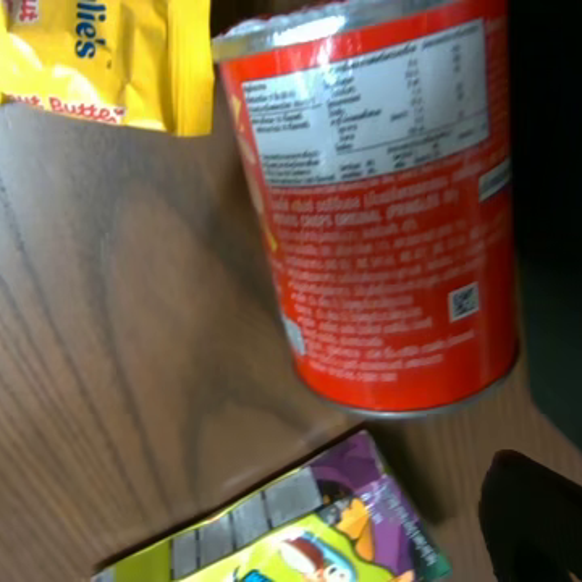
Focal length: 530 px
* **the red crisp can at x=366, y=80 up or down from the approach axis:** up
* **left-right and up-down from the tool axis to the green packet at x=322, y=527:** right: 3.9cm, down: 10.1cm
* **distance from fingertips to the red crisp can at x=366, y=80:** 8.3cm
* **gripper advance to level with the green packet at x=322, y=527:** 7.3cm
